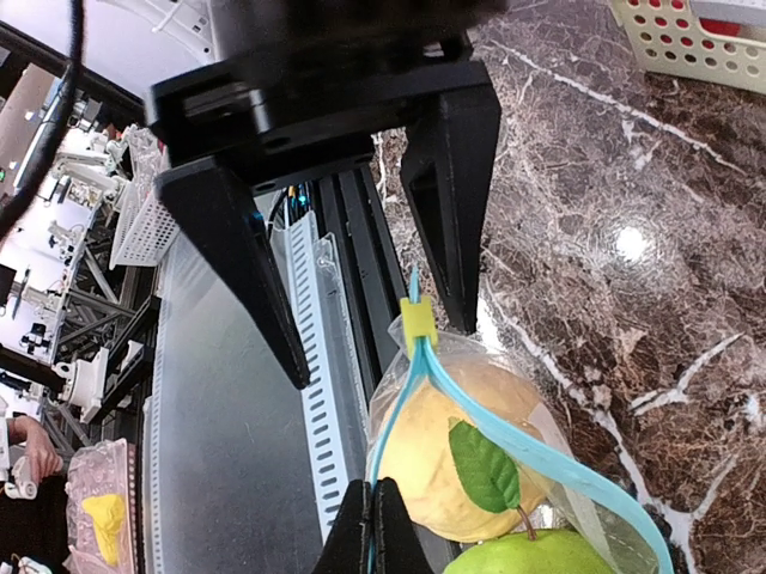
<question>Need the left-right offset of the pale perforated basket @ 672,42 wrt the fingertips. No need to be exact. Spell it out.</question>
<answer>right seven inches</answer>
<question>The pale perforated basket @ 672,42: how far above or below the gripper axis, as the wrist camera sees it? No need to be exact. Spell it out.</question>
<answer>up six inches</answer>
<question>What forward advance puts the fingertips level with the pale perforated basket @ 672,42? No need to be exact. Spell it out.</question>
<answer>seven inches</answer>
